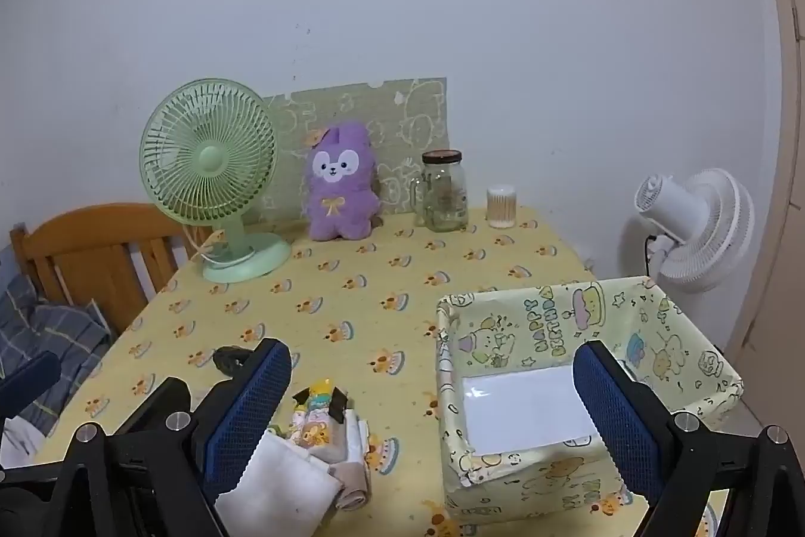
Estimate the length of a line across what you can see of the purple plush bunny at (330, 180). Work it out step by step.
True span ≈ 12.0 cm
Endpoints: (307, 181), (371, 180)
Apparent span = √((371 − 307)² + (181 − 180)²) = 64 px
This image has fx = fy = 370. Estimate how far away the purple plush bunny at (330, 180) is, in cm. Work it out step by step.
Depth = focal length × true span ÷ apparent span = 370 × 12.0 ÷ 64 = 69.4 cm
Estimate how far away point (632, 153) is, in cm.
75.5
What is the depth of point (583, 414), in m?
0.26
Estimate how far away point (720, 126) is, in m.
0.73
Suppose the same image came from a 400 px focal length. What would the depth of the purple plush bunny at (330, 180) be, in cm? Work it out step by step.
Depth = focal length × true span ÷ apparent span = 400 × 12.0 ÷ 64 = 75.0 cm
